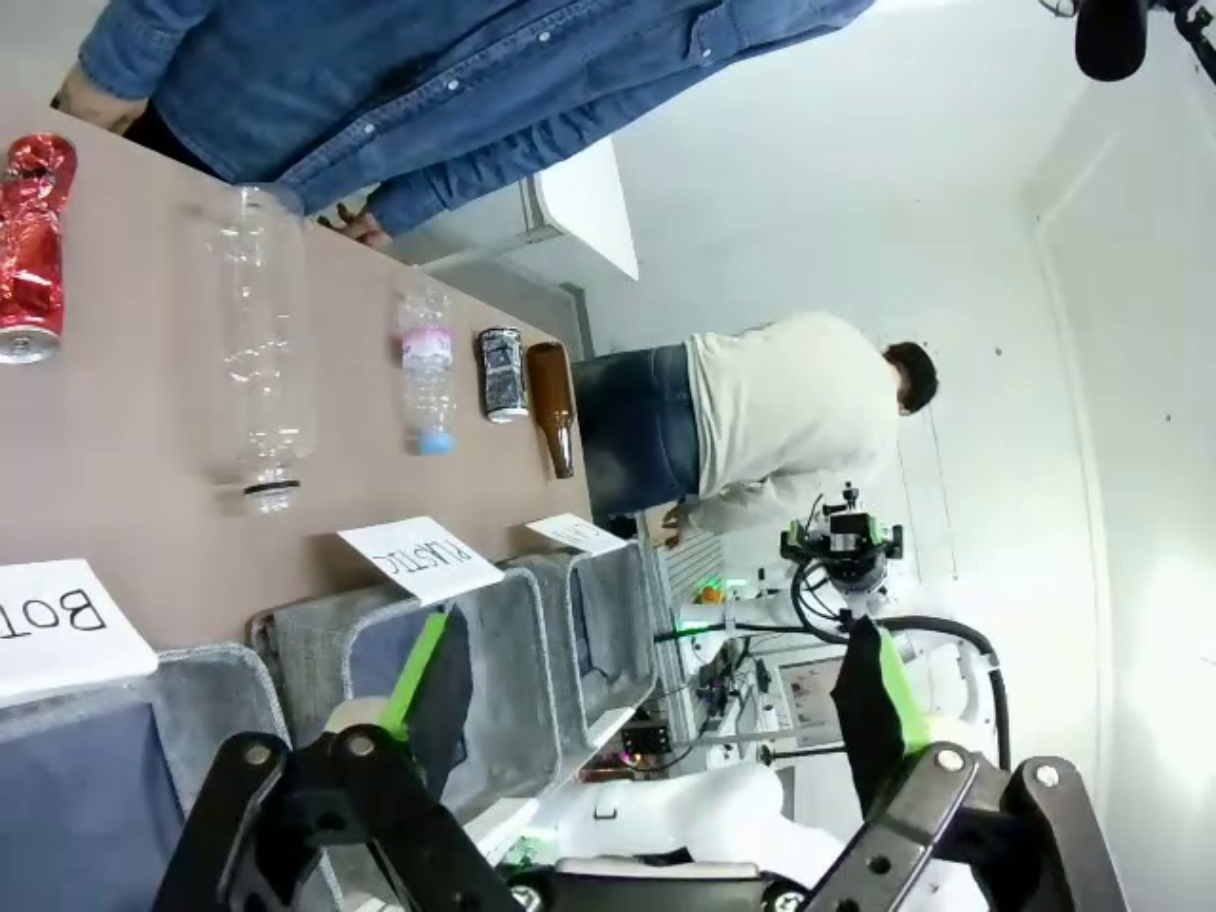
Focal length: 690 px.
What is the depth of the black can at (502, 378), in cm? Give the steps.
True size ~ 11.1 cm
Edge pixels: (498, 327), (507, 421)
Size in pixels = sqrt((507 - 498)**2 + (421 - 327)**2) = 94 px
Distance from the camera = focal length * true size / size in pixels = 690 * 11.1 / 94 = 81.5 cm
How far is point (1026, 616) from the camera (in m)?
2.354
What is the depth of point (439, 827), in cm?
8.5
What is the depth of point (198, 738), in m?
0.344
